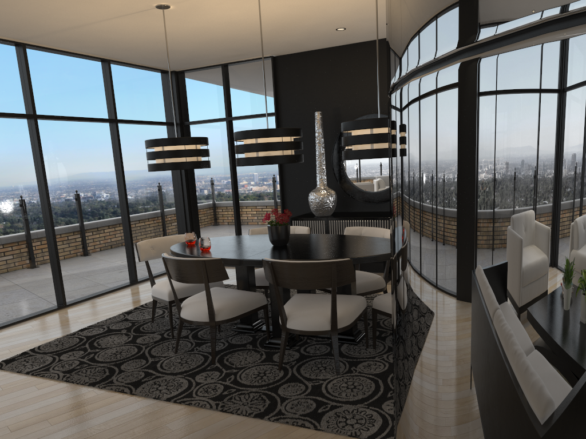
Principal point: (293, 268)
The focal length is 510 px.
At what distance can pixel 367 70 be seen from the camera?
19.3ft

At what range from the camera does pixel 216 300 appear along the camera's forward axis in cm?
383

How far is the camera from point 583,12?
0.68ft

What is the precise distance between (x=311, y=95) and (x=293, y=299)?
3.46m

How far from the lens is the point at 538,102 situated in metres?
0.23

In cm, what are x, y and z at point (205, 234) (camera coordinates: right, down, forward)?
(-127, -49, 738)

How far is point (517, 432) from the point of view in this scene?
0.27 metres

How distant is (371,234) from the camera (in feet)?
14.9

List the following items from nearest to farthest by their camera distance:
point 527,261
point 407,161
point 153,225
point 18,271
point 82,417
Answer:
1. point 527,261
2. point 407,161
3. point 82,417
4. point 18,271
5. point 153,225

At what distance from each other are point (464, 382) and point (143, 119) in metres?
6.89

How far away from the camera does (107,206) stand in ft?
20.0

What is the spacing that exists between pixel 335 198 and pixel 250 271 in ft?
6.79

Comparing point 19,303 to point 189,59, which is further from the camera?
point 189,59

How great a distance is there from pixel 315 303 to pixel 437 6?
3.30 metres

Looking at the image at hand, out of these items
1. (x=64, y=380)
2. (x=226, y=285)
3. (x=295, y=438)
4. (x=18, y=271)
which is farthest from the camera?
(x=226, y=285)

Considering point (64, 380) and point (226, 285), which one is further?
point (226, 285)

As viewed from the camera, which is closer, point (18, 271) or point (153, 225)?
point (18, 271)

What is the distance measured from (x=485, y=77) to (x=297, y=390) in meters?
3.06

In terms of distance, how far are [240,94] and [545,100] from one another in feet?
22.5

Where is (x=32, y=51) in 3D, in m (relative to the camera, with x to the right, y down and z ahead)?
(-2.65, -2.20, 5.15)

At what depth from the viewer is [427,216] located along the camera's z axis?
0.33 meters

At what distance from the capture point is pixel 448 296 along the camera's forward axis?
1.01ft

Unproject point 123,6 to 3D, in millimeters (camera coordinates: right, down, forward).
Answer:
(-1367, -2112, 4070)
